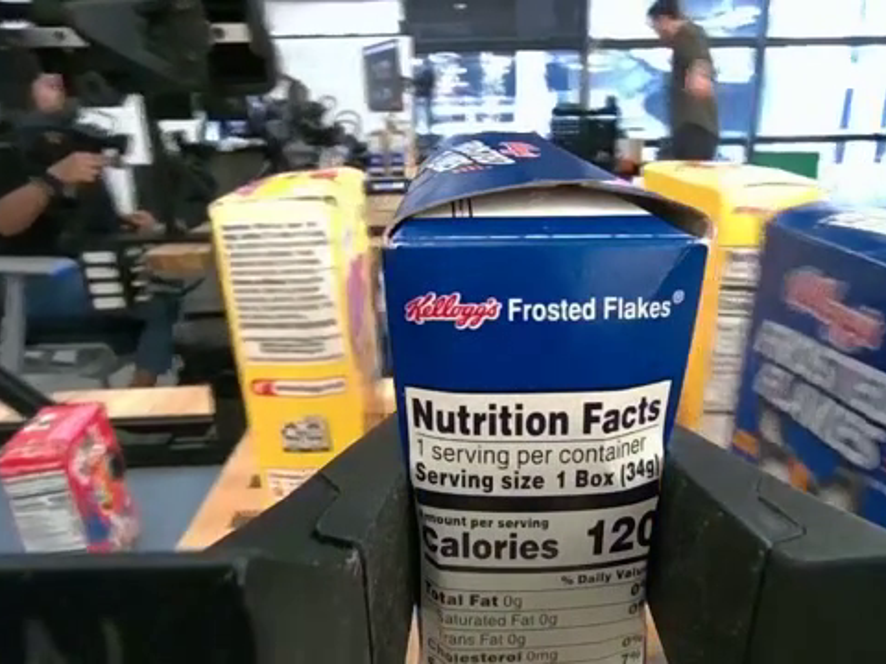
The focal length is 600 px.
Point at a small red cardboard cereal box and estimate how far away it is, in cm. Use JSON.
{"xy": [58, 463], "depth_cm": 38.8}
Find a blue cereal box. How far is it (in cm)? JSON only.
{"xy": [545, 259], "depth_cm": 6.7}
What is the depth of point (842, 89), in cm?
396.2
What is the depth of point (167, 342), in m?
2.18
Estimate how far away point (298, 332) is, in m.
0.21
